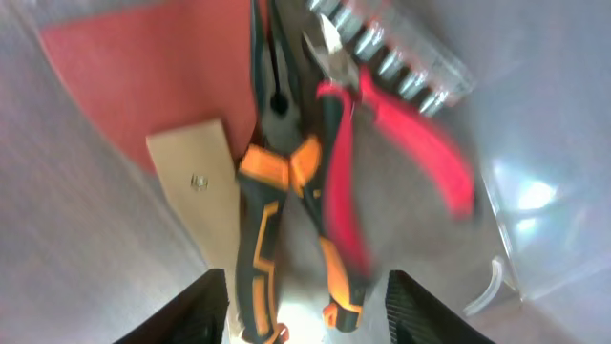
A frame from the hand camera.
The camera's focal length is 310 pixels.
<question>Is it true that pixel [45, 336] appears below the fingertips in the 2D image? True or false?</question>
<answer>True</answer>
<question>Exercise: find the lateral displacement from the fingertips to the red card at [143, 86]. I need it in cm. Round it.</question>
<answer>Left: 7 cm</answer>
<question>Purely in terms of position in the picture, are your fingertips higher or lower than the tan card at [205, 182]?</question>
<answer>Lower</answer>
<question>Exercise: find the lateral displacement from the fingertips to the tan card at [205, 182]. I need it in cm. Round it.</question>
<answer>Left: 4 cm</answer>
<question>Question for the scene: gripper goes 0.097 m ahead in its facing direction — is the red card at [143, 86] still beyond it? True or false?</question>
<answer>False</answer>
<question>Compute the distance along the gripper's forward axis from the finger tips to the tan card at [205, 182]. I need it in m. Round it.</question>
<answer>0.05 m</answer>
